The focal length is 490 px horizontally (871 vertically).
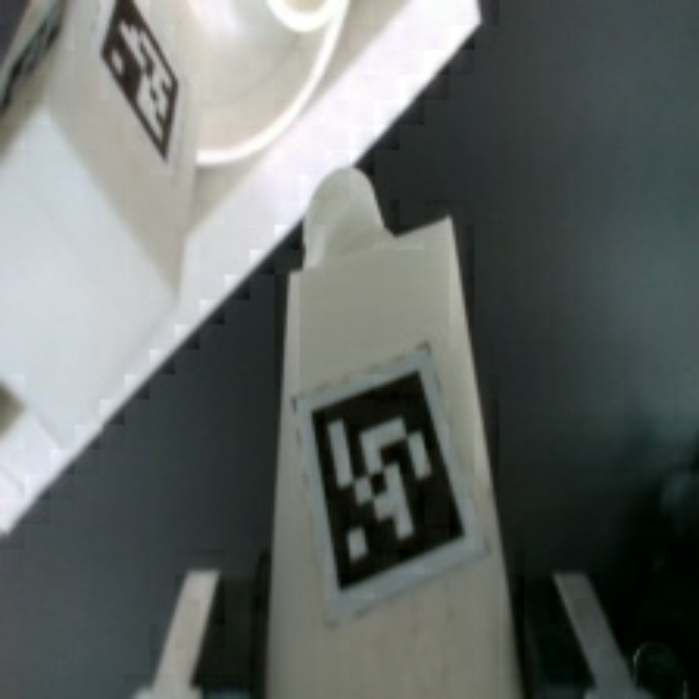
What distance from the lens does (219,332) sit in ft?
0.77

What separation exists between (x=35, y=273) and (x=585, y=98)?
235 mm

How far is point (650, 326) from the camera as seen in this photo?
327 millimetres

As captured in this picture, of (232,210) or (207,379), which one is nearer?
(232,210)

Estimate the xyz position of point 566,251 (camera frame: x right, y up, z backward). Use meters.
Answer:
(0.119, 0.029, -0.278)

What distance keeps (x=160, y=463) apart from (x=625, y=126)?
26.0 cm

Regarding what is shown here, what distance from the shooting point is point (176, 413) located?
0.806 feet

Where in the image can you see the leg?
(382, 438)

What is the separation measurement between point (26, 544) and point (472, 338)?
24.4cm

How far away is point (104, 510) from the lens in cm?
25.6

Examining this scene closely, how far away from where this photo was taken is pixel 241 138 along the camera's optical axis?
17.3 centimetres

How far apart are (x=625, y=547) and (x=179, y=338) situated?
0.41 metres

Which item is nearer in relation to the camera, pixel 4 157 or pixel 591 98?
pixel 4 157

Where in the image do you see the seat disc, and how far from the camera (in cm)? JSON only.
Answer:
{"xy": [266, 79], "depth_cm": 18.6}

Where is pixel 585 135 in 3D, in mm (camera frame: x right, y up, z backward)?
(117, 60, -252)

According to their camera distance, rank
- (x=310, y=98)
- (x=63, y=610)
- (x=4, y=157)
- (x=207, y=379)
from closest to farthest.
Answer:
(x=4, y=157)
(x=310, y=98)
(x=207, y=379)
(x=63, y=610)

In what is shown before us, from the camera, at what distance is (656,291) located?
1.034ft

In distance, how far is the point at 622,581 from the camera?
46.2cm

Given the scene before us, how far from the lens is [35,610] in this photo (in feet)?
0.88
